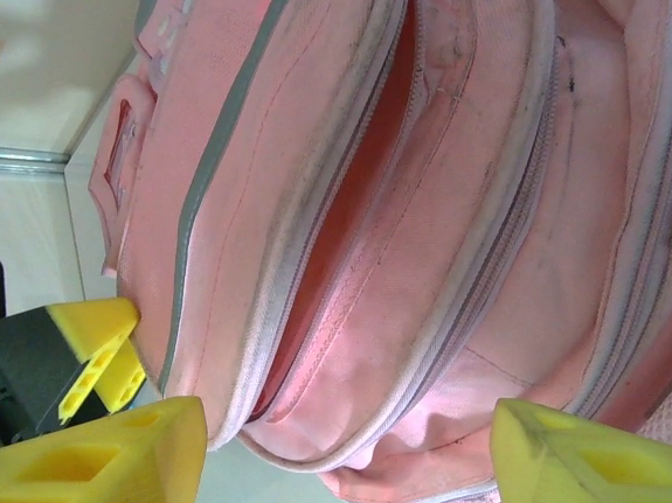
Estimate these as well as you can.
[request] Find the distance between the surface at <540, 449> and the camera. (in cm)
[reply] 7.2
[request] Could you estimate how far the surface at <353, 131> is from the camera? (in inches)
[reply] 5.0
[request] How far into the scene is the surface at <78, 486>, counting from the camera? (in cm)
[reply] 6.0
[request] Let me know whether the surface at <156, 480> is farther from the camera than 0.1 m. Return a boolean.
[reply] false
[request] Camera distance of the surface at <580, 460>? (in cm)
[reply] 6.7
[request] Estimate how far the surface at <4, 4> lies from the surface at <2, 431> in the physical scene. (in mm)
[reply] 473
